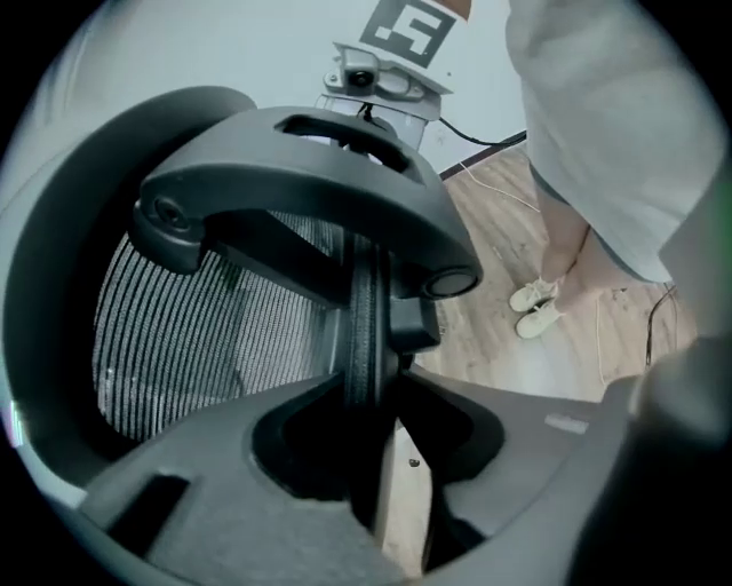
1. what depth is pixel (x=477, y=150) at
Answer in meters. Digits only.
1.023
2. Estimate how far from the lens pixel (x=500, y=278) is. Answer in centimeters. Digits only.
80.2
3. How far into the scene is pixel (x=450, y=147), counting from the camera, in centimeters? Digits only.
102.1
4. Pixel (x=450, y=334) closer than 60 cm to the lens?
No.
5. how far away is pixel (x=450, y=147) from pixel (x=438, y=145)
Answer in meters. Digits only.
0.098
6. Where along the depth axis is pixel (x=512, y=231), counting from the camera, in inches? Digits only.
32.4
